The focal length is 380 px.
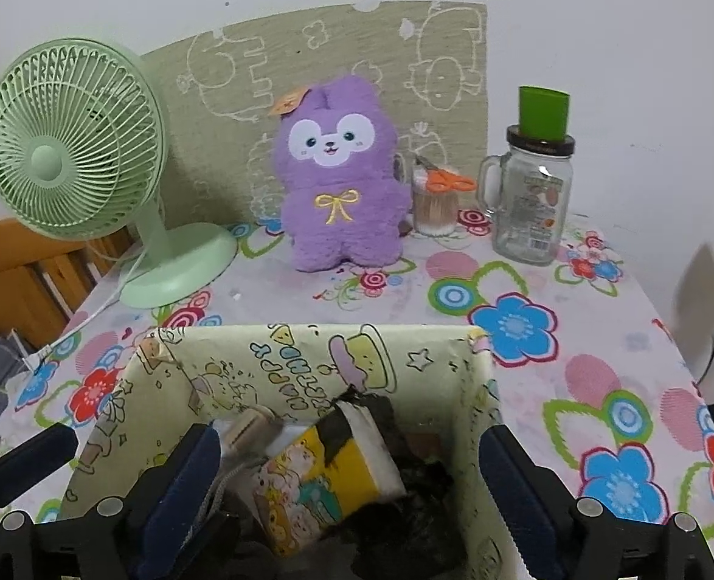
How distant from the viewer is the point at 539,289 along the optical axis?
35.0cm

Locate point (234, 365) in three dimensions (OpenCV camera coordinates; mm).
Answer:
(-71, 43, 206)

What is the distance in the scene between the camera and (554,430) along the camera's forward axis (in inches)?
8.93

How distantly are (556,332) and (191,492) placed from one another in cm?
31.4

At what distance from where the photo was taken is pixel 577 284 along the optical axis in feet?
1.151

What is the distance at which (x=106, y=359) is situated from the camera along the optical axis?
33.2cm

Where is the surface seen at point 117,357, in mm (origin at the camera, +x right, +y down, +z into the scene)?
(-254, 65, 333)

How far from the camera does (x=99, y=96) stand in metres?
0.225

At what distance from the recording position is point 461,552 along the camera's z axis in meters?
0.126

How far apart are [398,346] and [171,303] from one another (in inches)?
12.42

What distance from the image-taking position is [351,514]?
0.131 meters

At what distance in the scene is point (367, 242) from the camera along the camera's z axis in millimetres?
384

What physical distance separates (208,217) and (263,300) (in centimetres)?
23.6

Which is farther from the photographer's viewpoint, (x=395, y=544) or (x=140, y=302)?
(x=140, y=302)

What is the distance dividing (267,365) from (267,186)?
14.24 inches

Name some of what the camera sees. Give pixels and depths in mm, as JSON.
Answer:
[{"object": "green desk fan", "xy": [78, 150], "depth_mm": 239}, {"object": "yellow cartoon-print pouch", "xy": [328, 478], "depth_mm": 139}, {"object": "green cap", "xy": [544, 113], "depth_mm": 295}, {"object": "pale yellow cartoon-print box", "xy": [480, 399], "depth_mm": 154}, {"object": "purple plush toy", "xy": [340, 174], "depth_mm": 366}, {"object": "bench", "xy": [626, 338], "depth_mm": 284}]

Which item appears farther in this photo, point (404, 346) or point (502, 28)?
point (502, 28)

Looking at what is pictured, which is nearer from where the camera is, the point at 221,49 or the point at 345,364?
the point at 345,364
